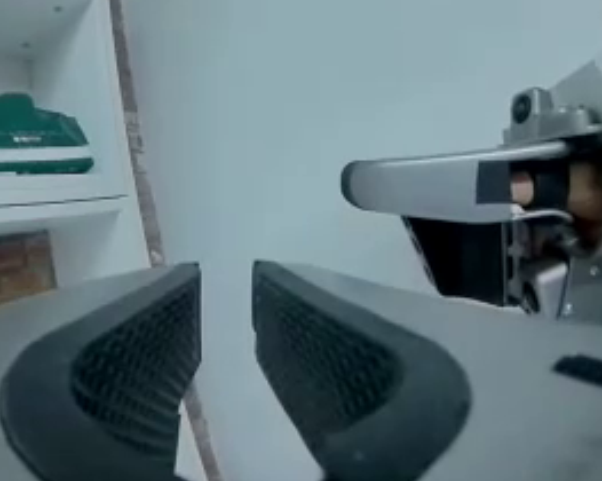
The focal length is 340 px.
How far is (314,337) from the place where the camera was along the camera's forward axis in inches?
3.94

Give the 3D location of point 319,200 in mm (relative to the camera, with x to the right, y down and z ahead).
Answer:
(35, -73, 664)

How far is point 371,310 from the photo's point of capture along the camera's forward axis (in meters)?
0.093

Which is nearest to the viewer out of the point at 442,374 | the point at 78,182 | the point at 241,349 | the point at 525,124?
the point at 442,374

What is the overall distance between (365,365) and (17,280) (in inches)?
26.40

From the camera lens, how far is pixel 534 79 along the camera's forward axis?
0.469m

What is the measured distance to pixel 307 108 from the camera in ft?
2.060

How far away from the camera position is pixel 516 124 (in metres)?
0.200

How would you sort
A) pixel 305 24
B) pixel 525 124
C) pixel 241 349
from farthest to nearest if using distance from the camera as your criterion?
1. pixel 241 349
2. pixel 305 24
3. pixel 525 124

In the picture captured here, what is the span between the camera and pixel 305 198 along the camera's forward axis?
2.213 feet

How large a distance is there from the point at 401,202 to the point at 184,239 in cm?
73.6

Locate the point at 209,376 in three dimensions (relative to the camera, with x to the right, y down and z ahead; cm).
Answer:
(-21.2, 34.8, 88.8)

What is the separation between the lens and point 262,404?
0.838 meters

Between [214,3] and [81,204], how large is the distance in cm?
58.5

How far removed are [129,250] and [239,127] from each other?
0.380 m

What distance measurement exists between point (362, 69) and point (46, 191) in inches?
20.93

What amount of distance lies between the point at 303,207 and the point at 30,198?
1.562ft

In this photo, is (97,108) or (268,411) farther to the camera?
(268,411)

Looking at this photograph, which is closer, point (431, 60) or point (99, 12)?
point (99, 12)

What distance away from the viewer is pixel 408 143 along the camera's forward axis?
0.574 metres

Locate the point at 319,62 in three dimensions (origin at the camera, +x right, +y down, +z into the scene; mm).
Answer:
(45, -324, 594)

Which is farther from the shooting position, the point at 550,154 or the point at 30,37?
the point at 30,37

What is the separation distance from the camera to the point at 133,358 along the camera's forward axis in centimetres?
8.5
